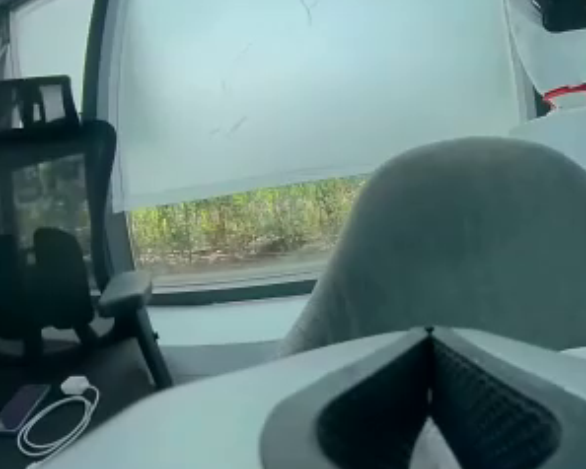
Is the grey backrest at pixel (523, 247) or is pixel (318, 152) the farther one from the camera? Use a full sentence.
Between the grey backrest at pixel (523, 247) and pixel (318, 152), the one lying at greater depth is pixel (318, 152).
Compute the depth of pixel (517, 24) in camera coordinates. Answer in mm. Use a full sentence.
The camera is separated from pixel (517, 24) by 373 mm.
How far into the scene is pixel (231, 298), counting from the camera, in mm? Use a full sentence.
From the lens, pixel (231, 298) is about 1114 mm away.
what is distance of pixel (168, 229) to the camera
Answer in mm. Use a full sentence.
Pixel (168, 229) sits 1221 mm from the camera.
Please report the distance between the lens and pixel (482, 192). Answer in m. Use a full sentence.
The camera is separated from pixel (482, 192) by 0.263 m.
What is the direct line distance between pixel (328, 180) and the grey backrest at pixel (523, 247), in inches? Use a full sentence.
Pixel (328, 180) and the grey backrest at pixel (523, 247) sit about 32.9 in from each other.
